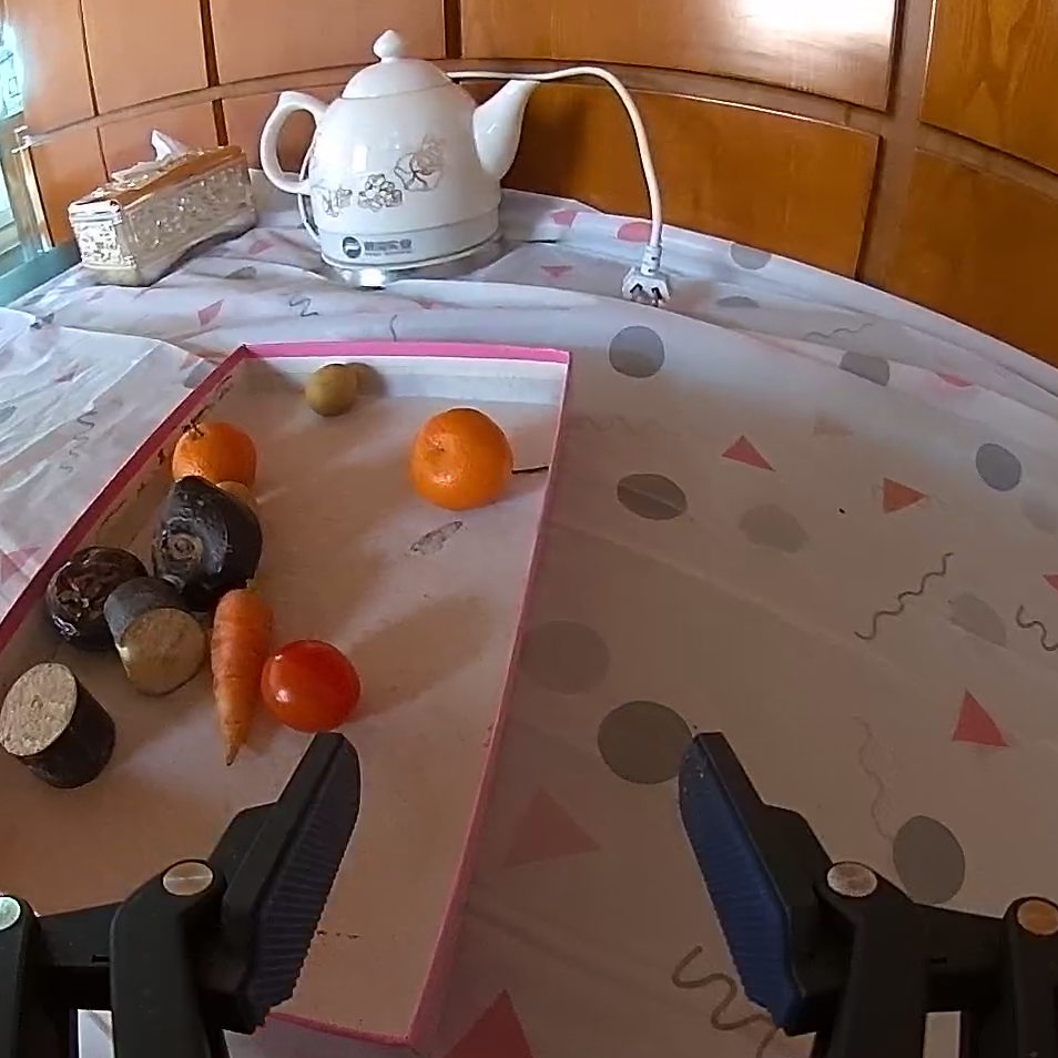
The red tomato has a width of 0.030 meters.
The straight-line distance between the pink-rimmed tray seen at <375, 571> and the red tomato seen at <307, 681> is 0.071 meters.
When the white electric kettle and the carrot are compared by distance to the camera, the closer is the carrot.
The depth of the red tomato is 0.197 meters.
